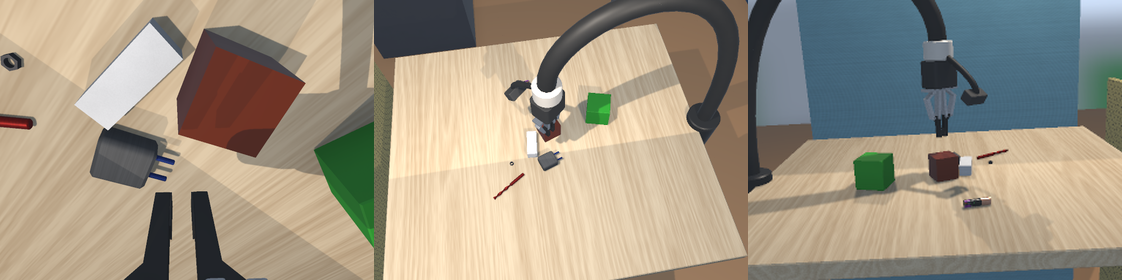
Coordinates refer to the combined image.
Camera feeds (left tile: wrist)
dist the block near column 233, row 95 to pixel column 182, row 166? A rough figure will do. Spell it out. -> one hundred five millimetres
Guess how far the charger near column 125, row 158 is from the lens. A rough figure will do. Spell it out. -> one hundred seventy-seven millimetres
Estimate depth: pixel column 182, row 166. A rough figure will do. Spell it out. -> two hundred fourteen millimetres
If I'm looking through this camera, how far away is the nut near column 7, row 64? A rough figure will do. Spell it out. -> one hundred fifty-six millimetres
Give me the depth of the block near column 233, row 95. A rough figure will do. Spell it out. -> one hundred twenty-four millimetres
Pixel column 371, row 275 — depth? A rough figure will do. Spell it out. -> three hundred forty-two millimetres
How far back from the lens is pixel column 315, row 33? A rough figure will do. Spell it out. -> one hundred fifty-eight millimetres
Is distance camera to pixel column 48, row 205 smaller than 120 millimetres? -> no
